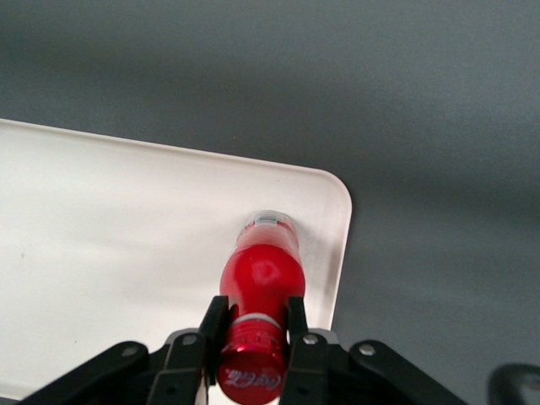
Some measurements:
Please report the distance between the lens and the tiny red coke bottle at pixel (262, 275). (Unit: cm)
Roughly 16.1cm from the viewpoint.
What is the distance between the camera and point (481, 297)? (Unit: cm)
Looks like 30.7cm.
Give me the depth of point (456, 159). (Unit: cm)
30.1cm, roughly.
